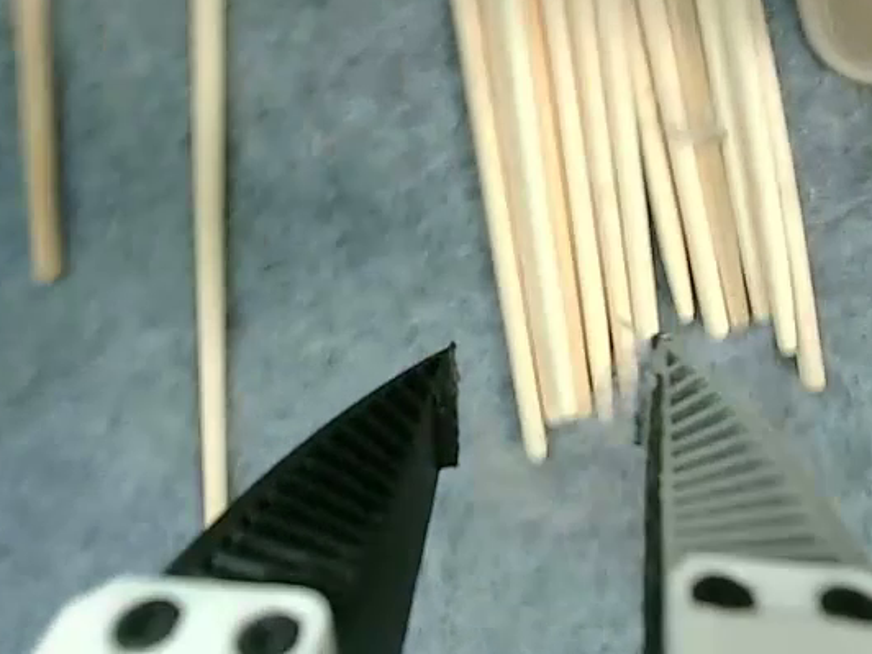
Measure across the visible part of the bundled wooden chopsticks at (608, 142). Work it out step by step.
True size: about 6.5 cm
Endpoints: (478, 164), (784, 114)
Apparent size = sqrt((784 - 478)^2 + (164 - 114)^2) = 310 px
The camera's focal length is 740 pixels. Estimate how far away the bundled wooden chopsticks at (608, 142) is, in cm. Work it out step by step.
Depth = focal length * true size / apparent size = 740 * 6.5 / 310 = 15.5 cm
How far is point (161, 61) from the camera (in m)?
0.164
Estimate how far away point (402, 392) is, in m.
0.119
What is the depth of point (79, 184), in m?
0.175
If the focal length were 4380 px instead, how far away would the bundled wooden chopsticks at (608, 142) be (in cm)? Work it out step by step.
Depth = focal length * true size / apparent size = 4380 * 6.5 / 310 = 91.8 cm
